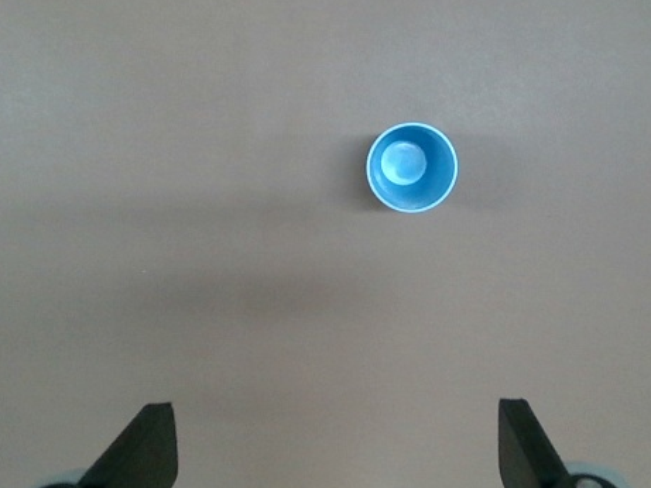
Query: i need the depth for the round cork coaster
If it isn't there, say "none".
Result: none
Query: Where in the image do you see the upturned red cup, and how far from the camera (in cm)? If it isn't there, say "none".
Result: none
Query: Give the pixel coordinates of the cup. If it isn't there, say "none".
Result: (413,168)
